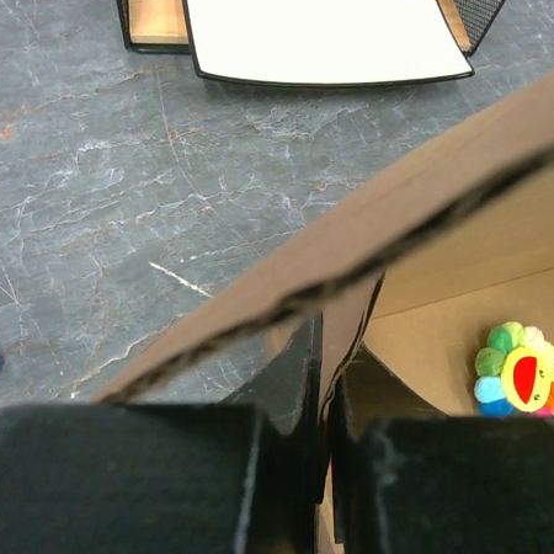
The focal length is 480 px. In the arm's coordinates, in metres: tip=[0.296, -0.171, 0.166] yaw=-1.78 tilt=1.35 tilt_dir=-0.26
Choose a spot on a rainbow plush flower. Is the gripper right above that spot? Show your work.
Rainbow plush flower: pixel (518, 372)
Going straight down, the gripper lands at: (275, 407)
Error right in the image ≈ 0.145 m
Error up in the image ≈ 0.020 m
Image right, in the arm's axes = (cos(yaw), sin(yaw)) = (cos(-1.78), sin(-1.78)) = (-0.208, -0.978)
Image up, in the arm's axes = (-sin(yaw), cos(yaw)) = (0.978, -0.208)
Move = error right · image right + error up · image up = 0.145 · (-0.208, -0.978) + 0.020 · (0.978, -0.208) = (-0.011, -0.146) m
Target = tip + move = (0.296, -0.171) + (-0.011, -0.146) = (0.285, -0.317) m
Distance to move = √((-0.011)² + (-0.146)²) = 0.146 m
Lined up (within 0.02 m)? 0.146 ≥ 0.02, so no
